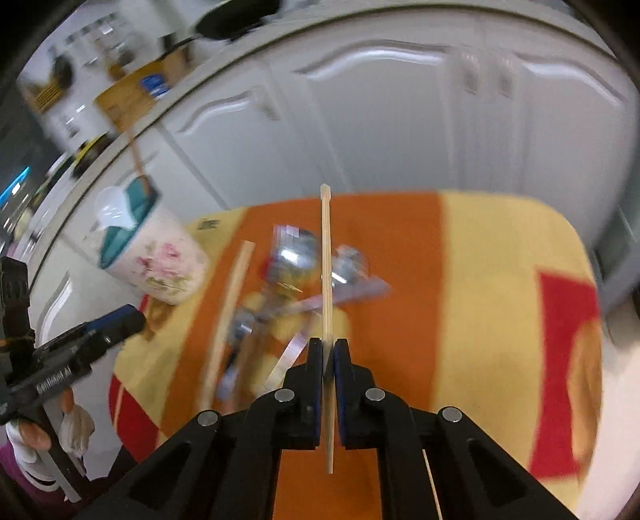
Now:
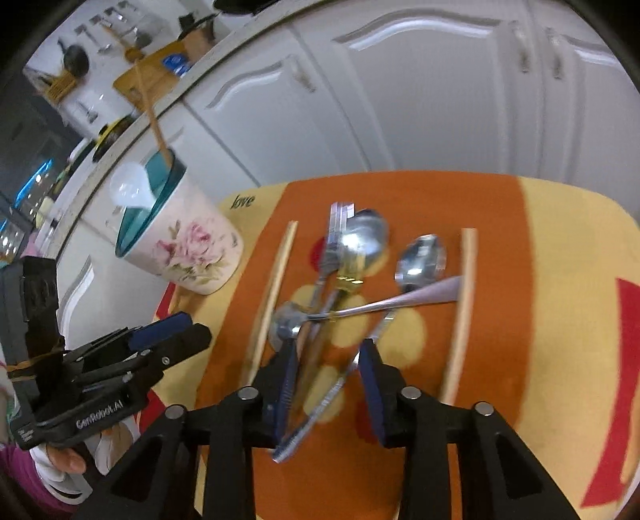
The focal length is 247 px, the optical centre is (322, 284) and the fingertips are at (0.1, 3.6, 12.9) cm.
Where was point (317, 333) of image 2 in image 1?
[262, 330]
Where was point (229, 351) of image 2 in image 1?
[194, 351]
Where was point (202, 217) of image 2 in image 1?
[173, 237]
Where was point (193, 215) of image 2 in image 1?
[166, 236]
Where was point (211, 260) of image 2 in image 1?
[180, 274]
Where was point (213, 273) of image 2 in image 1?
[181, 285]
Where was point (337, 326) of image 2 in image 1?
[279, 324]
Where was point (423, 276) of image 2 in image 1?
[349, 283]
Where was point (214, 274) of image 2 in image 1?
[182, 286]
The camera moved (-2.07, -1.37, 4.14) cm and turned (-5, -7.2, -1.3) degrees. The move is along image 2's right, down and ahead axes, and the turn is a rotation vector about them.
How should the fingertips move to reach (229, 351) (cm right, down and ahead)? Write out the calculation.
In image 1: (194, 351)
Lens distortion: too large to triangulate
Estimated depth: about 21.2 cm
Right of the camera: about -8.6 cm
Down from the camera: about 6.3 cm
From the fingertips = (right, down, depth) - fingertips = (-8.6, 6.3, 21.2) - (0.1, 3.6, 12.9) = (-8.7, 2.7, 8.3) cm
If I closed now, would that point be between the fingertips? no
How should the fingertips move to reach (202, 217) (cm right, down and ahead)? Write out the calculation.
In image 1: (173, 237)
Lens distortion: too large to triangulate
Estimated depth: about 21.1 cm
Right of the camera: about -11.5 cm
Down from the camera: about -6.4 cm
From the fingertips = (right, down, depth) - fingertips = (-11.5, -6.4, 21.1) - (0.1, 3.6, 12.9) = (-11.6, -10.0, 8.2) cm
If I closed now, would that point be between the fingertips? no
